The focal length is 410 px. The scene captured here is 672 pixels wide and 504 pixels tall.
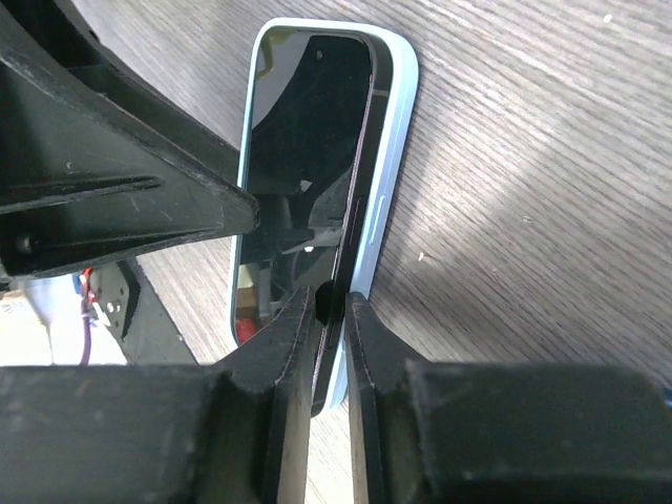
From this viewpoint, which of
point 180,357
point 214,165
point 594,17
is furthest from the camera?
point 180,357

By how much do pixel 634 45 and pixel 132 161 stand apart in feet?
0.445

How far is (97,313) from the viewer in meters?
0.380

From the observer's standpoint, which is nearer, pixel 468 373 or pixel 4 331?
pixel 468 373

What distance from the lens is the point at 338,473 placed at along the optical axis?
18.7 centimetres

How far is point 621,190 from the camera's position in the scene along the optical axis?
95 millimetres

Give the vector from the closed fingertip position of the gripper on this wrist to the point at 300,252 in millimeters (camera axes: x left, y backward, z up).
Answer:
(11, -8, 18)

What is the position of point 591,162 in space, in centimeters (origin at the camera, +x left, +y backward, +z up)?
(-6.1, -9.8, 2.2)

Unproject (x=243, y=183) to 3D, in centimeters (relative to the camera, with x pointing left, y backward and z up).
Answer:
(4.0, -17.5, 2.9)

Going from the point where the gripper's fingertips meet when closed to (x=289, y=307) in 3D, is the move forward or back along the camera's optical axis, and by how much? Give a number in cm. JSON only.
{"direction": "back", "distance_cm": 2.9}

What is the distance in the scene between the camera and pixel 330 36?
0.423ft

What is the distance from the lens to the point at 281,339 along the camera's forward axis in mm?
95

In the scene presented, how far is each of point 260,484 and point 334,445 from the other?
0.134 metres

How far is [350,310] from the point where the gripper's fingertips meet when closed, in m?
0.031

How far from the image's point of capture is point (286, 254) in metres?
0.164

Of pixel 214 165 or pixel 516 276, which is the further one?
pixel 214 165

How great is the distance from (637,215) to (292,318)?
0.087 meters

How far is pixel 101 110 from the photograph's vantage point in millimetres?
118

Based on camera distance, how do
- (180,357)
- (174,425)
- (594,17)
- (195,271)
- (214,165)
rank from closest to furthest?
1. (174,425)
2. (594,17)
3. (214,165)
4. (195,271)
5. (180,357)

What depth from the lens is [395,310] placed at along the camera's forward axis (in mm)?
148

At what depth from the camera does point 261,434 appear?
53 mm

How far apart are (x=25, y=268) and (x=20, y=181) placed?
27mm

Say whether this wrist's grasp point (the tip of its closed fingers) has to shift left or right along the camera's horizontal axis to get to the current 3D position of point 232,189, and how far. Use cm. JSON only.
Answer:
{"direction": "left", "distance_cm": 3.4}

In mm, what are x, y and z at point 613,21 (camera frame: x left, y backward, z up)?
(-62, -91, 51)

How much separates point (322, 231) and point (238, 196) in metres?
0.032

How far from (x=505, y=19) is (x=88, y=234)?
0.467 ft

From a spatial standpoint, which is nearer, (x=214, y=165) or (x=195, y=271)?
(x=214, y=165)
